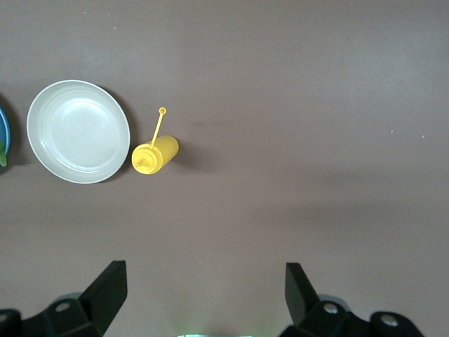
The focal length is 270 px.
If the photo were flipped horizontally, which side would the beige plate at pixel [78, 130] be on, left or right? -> Right
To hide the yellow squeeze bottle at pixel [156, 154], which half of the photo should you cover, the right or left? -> Left
